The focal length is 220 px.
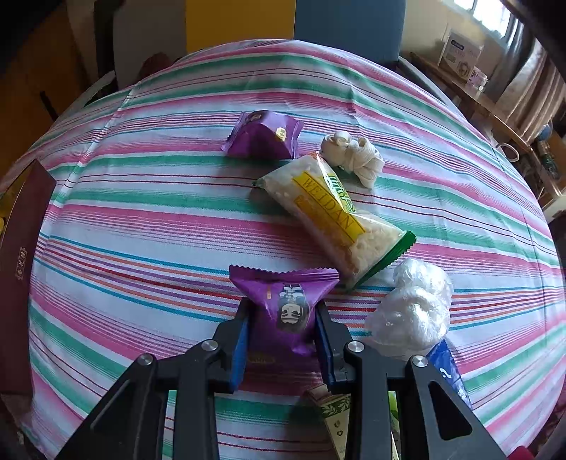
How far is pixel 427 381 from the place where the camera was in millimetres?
53

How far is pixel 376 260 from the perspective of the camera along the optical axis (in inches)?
4.77

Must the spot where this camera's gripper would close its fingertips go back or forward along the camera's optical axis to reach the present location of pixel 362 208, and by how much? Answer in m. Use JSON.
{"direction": "forward", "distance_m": 0.030}

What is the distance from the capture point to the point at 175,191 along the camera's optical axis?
156 mm

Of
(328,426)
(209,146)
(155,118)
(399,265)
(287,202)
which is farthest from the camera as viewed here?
(155,118)

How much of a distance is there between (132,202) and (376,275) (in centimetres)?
19.9

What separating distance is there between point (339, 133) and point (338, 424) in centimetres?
18.3

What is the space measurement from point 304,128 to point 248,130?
0.072m

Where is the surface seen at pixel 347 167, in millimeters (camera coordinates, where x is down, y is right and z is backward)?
(-64, 52, -159)

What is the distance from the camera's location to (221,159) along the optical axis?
0.172 m

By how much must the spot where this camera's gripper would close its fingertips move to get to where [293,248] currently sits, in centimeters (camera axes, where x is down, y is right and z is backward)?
(-3.6, 0.6, -1.3)

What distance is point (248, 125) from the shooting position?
0.151 m

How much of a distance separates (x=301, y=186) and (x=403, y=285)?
0.087 m

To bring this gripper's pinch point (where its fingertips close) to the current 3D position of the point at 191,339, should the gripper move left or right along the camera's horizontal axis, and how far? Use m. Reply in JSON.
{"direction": "left", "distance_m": 0.055}

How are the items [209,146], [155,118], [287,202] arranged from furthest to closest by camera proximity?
[155,118] > [209,146] > [287,202]

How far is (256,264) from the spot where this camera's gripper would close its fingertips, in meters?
0.031

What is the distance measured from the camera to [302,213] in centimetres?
13.4

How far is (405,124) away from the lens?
0.710ft

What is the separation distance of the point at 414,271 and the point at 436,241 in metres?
0.070

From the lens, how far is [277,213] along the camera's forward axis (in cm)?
15.3

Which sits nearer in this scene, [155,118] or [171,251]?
[171,251]

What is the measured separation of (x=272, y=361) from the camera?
10.5cm

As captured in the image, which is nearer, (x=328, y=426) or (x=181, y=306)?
(x=328, y=426)

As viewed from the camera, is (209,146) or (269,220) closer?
(269,220)

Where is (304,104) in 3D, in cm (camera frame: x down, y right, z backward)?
(-16.5, 2.6, -21.1)

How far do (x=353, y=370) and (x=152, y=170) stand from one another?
0.210 m

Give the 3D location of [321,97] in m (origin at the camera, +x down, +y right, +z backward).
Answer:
(-0.178, 0.048, -0.211)
